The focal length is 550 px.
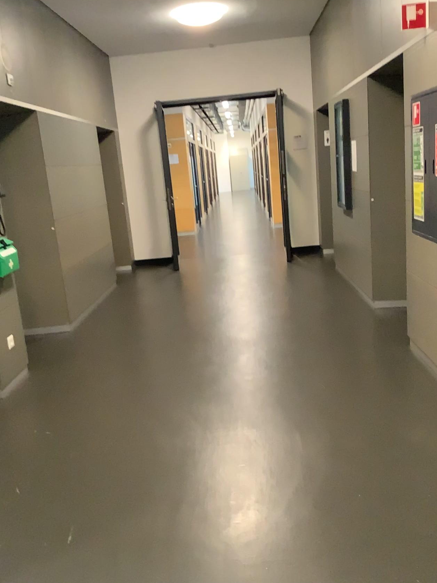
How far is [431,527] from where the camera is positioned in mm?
2200

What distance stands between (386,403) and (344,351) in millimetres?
959

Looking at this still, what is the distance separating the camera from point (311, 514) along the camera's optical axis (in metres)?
2.34

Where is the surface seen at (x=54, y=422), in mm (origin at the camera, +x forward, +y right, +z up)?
(3430, -1014, -810)

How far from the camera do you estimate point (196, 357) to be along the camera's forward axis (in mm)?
4371

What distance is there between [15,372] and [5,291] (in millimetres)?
626

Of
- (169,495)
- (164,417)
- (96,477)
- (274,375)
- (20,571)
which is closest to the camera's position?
(20,571)

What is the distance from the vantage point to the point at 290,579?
6.51ft

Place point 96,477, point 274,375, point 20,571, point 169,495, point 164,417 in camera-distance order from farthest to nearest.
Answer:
point 274,375 → point 164,417 → point 96,477 → point 169,495 → point 20,571

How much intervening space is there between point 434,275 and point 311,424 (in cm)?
125

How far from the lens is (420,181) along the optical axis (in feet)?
11.8

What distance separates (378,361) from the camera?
3.93 m

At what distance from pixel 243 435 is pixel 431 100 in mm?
2219

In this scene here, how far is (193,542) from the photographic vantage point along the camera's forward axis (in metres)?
2.22

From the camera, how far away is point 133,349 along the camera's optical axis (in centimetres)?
472

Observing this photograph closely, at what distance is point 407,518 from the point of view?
226 centimetres

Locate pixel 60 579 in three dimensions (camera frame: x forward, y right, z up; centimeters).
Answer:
(208, -59, -108)

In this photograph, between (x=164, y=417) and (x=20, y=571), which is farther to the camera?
(x=164, y=417)

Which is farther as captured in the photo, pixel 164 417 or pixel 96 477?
pixel 164 417

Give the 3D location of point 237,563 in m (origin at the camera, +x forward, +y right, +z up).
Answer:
(2.08, 0.07, -1.02)

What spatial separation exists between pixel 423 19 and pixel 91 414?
9.89ft

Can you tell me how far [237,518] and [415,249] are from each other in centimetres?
242
